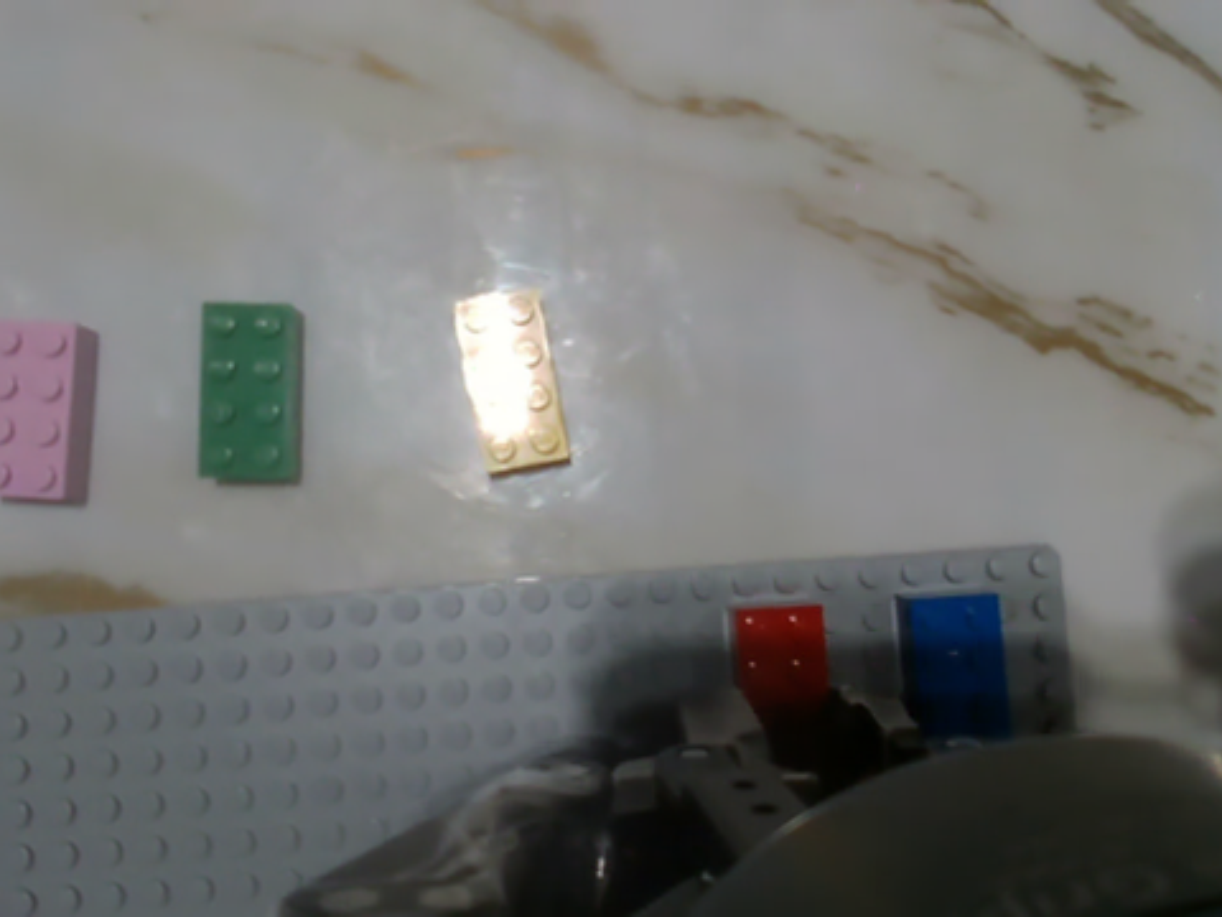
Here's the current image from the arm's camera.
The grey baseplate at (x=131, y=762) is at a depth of 21 cm.
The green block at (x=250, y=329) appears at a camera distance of 21 cm.
